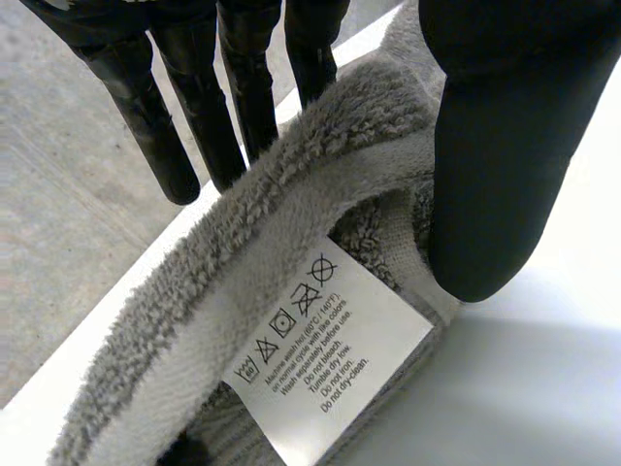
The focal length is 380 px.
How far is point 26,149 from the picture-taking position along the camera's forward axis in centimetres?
56.8

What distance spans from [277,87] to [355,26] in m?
0.367

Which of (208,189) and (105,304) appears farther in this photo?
(208,189)

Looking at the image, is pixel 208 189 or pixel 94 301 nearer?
pixel 94 301

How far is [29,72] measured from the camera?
578 mm

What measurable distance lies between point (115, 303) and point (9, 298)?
149mm

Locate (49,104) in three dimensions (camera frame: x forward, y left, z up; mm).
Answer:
(591, 410, 207)

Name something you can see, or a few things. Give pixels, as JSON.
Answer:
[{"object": "care label", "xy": [325, 354]}]

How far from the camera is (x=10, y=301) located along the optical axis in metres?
0.542

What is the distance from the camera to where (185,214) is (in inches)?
26.61

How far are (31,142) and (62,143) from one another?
0.040 meters

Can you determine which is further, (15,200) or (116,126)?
(116,126)

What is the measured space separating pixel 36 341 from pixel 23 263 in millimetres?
116

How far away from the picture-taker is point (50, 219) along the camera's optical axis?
0.580 m

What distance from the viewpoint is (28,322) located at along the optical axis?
1.814 feet

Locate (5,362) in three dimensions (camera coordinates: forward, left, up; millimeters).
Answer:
(533, 432, -179)

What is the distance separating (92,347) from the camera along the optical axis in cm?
47.8

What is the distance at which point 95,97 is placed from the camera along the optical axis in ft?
2.075
